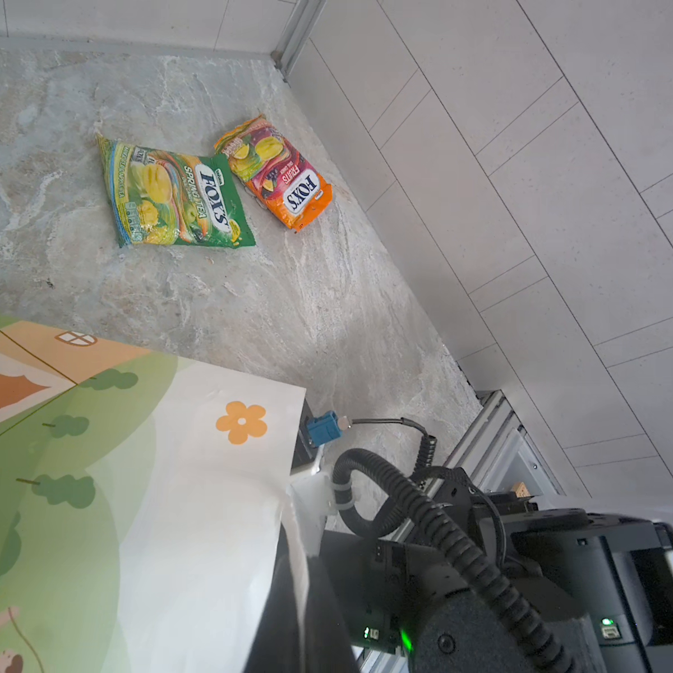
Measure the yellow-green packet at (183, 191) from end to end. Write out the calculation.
Physical size ≈ 15.9 cm
Edges: (106, 190), (237, 193)
Size in pixels = sqrt((237 - 106)^2 + (193 - 190)^2) = 131 px
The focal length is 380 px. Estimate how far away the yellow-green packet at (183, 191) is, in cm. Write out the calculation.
Depth = focal length * physical size / size in pixels = 380 * 15.9 / 131 = 46.1 cm
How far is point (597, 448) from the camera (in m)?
0.624
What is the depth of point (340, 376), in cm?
51.4
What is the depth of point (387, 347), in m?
0.583
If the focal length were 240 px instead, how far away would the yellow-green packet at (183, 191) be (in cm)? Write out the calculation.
Depth = focal length * physical size / size in pixels = 240 * 15.9 / 131 = 29.1 cm
